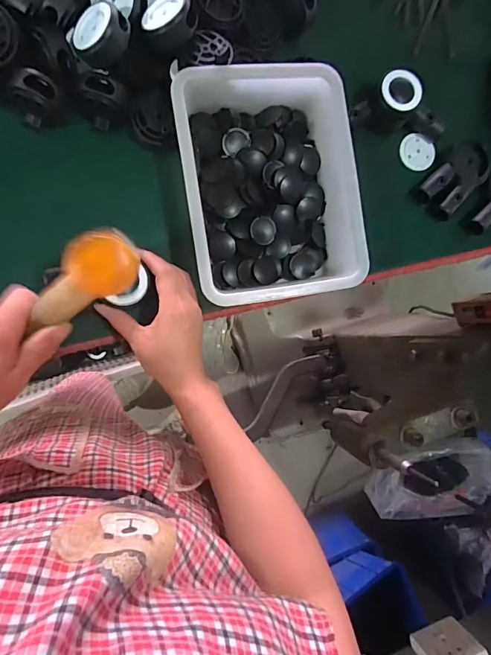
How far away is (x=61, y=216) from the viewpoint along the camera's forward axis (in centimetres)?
47.5

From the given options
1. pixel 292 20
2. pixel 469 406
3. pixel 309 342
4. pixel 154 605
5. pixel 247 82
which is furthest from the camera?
pixel 309 342

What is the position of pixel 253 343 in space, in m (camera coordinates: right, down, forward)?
(0.024, 0.049, 1.287)

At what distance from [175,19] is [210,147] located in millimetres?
116

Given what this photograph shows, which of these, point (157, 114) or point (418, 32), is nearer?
point (157, 114)

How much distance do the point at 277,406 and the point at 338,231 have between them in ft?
2.771

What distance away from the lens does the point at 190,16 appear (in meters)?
0.404

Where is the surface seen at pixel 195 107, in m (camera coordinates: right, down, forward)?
(-0.053, -0.232, 0.441)

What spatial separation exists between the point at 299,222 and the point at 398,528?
1.288m

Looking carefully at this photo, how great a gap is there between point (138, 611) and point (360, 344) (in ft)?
2.933

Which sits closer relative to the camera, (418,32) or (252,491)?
(252,491)

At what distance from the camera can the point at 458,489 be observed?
612mm

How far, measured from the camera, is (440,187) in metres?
0.500

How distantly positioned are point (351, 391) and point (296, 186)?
2.671ft

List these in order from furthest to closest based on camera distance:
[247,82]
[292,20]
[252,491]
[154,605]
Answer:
[292,20] > [247,82] > [252,491] > [154,605]

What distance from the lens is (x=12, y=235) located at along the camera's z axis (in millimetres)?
463

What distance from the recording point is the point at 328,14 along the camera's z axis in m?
0.498

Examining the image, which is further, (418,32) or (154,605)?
(418,32)

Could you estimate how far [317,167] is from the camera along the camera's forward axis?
1.559ft

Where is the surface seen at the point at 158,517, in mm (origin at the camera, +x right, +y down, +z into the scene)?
(-54, 119, 262)

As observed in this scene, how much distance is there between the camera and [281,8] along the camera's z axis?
474 mm

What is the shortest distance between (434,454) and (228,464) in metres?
0.331

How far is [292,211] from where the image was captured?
477 millimetres
